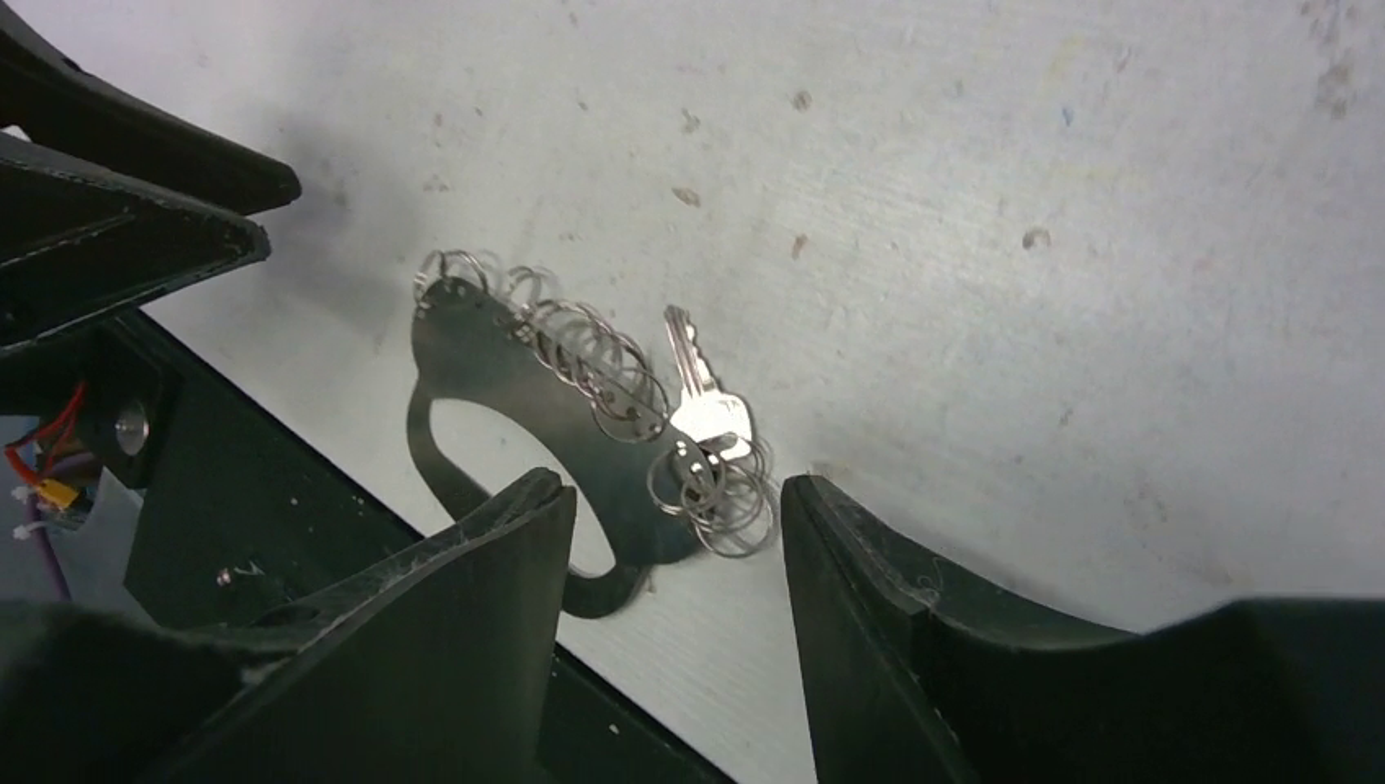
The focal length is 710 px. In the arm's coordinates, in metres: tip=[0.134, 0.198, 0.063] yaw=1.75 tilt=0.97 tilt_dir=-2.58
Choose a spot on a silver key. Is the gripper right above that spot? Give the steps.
Silver key: pixel (709, 415)
Where the gripper would land: (786, 453)
Error right in the image ≈ -0.025 m
Error up in the image ≈ 0.011 m
Image right, in the arm's axes = (cos(yaw), sin(yaw)) = (cos(1.75), sin(1.75)) = (-0.178, 0.984)
Image up, in the arm's axes = (-sin(yaw), cos(yaw)) = (-0.984, -0.178)
Move = error right × image right + error up × image up = -0.025 × (-0.178, 0.984) + 0.011 × (-0.984, -0.178) = (-0.006, -0.027) m
New position = tip + move = (0.134, 0.198) + (-0.006, -0.027) = (0.128, 0.171) m
Distance to move = √((-0.006)² + (-0.027)²) = 0.028 m
Lined up (within 0.02 m)? 0.028 ≥ 0.02, so no
